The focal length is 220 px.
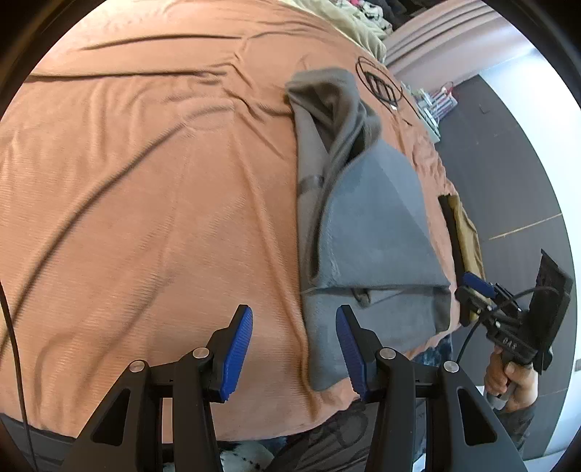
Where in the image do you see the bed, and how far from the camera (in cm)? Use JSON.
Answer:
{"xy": [145, 181], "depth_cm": 12.0}

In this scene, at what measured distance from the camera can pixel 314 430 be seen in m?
0.224

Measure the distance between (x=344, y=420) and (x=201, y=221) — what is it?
0.269 meters

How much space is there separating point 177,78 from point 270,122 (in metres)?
0.111

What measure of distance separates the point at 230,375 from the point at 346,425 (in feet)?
0.760

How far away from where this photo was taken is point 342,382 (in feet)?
0.559

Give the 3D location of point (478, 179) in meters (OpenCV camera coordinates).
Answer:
(1.304, -0.496, 1.094)

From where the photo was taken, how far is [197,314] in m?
0.120

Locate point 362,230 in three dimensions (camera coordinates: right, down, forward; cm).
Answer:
(5.9, -1.7, 17.7)

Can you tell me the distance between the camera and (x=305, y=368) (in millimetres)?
146

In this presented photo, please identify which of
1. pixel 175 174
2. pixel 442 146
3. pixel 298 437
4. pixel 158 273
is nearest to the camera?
pixel 158 273

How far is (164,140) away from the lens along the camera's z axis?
133mm

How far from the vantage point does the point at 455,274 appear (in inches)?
17.51

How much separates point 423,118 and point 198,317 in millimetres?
1704

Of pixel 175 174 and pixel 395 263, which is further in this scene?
pixel 395 263

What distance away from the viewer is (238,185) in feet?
0.525

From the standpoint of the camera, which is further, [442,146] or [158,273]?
[442,146]

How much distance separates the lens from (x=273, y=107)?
0.679 ft
